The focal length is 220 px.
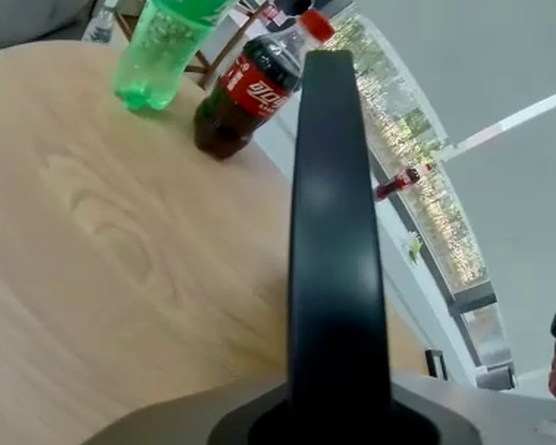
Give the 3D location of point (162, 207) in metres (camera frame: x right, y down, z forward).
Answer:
(-0.090, -0.013, 0.174)

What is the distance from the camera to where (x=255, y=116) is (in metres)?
0.198

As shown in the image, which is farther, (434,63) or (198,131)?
(434,63)

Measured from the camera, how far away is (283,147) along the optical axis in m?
0.854

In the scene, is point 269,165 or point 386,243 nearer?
point 269,165

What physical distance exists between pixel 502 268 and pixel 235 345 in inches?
47.92

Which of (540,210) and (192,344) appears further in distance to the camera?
(540,210)

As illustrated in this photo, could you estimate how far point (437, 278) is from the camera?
969 mm

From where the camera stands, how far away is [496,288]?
72.7 centimetres

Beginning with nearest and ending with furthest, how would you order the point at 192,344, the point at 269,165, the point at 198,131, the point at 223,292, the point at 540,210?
the point at 192,344
the point at 223,292
the point at 198,131
the point at 269,165
the point at 540,210

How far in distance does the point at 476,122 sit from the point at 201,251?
0.981 metres

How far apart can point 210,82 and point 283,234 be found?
0.935 m

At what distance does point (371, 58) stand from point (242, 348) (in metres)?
1.156

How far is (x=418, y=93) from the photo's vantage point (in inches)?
30.01

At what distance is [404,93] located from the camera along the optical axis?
0.808 m

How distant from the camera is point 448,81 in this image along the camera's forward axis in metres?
0.606

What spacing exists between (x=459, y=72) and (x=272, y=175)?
862 millimetres

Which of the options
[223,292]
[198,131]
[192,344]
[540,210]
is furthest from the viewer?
[540,210]

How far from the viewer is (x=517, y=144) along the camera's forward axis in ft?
1.726

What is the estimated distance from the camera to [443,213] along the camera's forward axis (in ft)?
2.909

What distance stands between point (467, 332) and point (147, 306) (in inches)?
66.37

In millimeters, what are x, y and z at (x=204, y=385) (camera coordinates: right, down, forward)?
(-53, 100, 121)

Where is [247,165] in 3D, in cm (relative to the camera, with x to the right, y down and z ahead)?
(-3.7, -6.8, 27.1)
